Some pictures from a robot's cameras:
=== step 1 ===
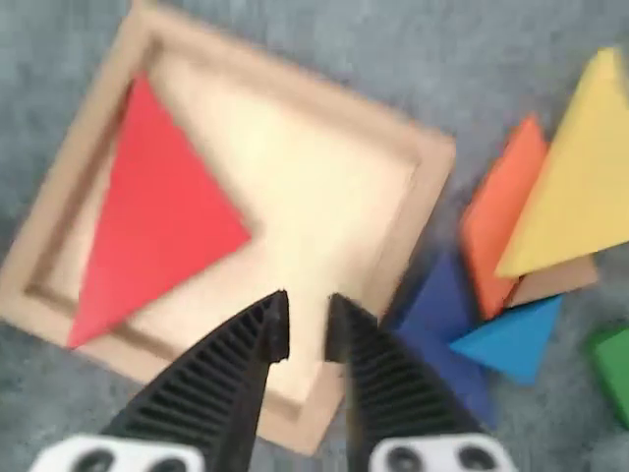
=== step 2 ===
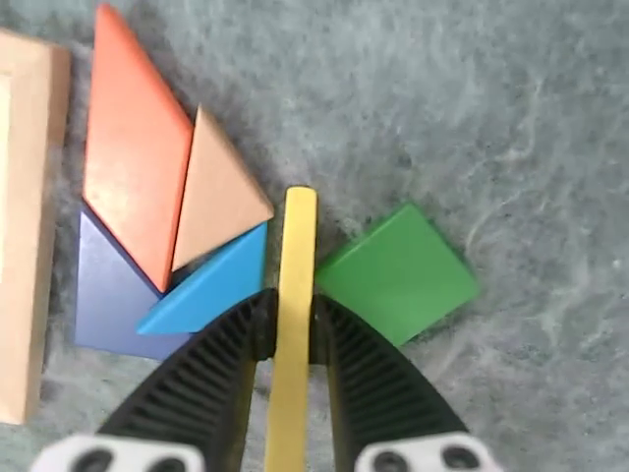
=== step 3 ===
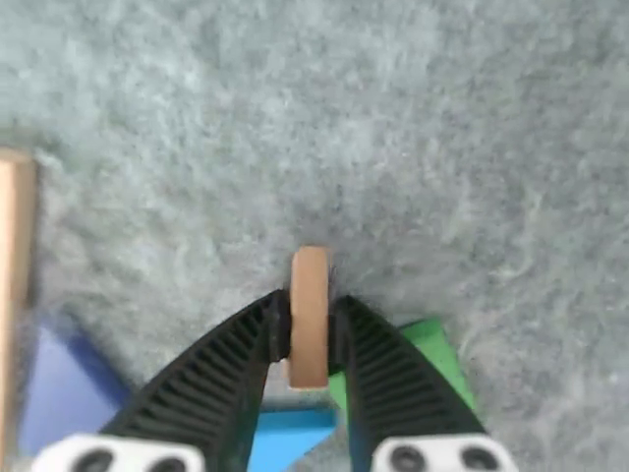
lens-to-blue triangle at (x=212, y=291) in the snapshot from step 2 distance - 12.8 centimeters
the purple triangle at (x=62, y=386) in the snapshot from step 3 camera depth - 12.1 centimeters
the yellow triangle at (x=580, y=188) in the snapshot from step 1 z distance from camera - 15.1 centimeters
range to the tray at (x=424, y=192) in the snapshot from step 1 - 15.8 centimeters
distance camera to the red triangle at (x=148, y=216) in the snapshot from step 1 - 15.8 centimeters
